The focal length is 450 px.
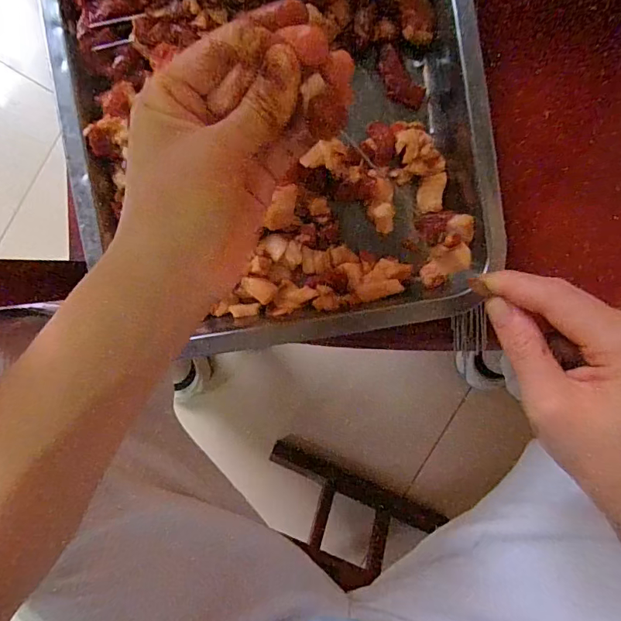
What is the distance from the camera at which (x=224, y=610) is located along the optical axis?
355 millimetres

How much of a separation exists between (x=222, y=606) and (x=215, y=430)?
38.5 centimetres

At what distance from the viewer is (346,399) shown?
0.766m

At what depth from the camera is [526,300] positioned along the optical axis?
0.218m

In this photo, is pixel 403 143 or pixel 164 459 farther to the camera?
pixel 164 459

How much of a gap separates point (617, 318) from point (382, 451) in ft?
2.016

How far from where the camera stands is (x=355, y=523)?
0.732m

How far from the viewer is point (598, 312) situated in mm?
200

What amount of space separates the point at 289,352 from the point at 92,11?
1.794ft

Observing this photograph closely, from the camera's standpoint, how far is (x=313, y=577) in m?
0.429

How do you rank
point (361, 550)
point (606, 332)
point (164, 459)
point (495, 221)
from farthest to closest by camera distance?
1. point (361, 550)
2. point (164, 459)
3. point (495, 221)
4. point (606, 332)

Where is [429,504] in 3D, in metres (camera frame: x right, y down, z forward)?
(0.197, 0.322, 0.740)

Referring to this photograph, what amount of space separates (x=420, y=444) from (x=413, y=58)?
62.0 centimetres

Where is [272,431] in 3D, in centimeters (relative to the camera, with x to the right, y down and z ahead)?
(-6.4, 20.3, 74.7)

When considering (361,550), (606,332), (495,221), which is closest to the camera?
(606,332)

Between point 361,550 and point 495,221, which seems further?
point 361,550

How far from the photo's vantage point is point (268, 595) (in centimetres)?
38.5

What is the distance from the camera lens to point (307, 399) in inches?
29.82

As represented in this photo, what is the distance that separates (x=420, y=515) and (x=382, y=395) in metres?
0.203

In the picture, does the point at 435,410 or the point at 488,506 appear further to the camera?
the point at 435,410

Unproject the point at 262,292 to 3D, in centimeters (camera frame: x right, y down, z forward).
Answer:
(-3.2, -1.2, 30.3)

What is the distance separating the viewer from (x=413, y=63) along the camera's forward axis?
11.98 inches

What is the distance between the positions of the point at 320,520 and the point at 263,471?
4.81 inches
